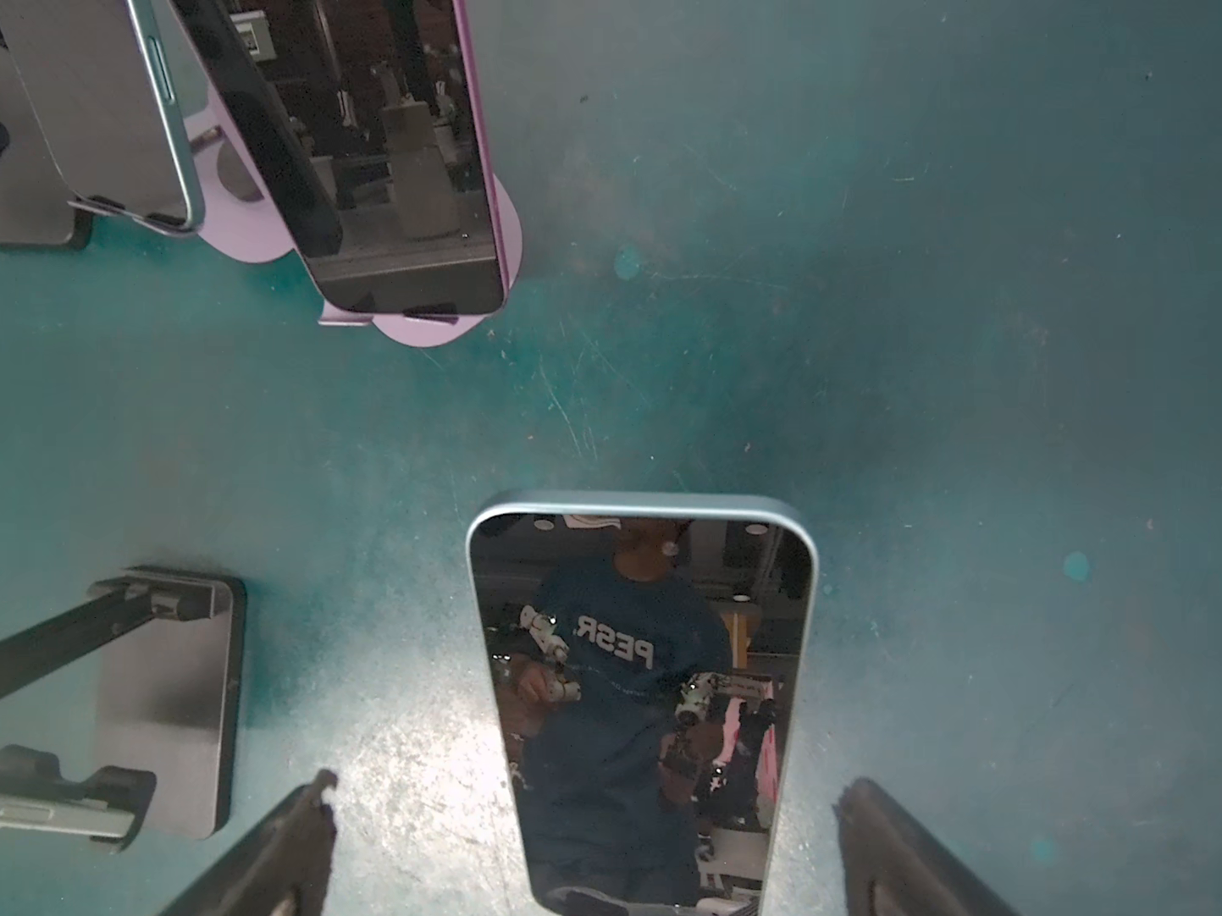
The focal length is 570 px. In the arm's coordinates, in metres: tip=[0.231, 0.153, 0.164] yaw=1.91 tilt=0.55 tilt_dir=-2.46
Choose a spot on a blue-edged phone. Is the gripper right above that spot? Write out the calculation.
Blue-edged phone: pixel (643, 703)
Where the gripper would land: (615, 726)
Offset right in the image ≈ 0.006 m
Offset up in the image ≈ 0.006 m
Image right, in the arm's axes = (cos(yaw), sin(yaw)) = (cos(1.91), sin(1.91)) = (-0.333, 0.943)
Image up, in the arm's axes = (-sin(yaw), cos(yaw)) = (-0.943, -0.333)
Move = offset right × image right + offset up × image up = 0.006 × (-0.333, 0.943) + 0.006 × (-0.943, -0.333) = (-0.008, 0.004) m
Target = tip + move = (0.231, 0.153) + (-0.008, 0.004) = (0.223, 0.157) m
Distance to move = √((-0.008)² + 0.004²) = 0.009 m
Lined up (within 0.02 m)? 0.009 < 0.02, so yes
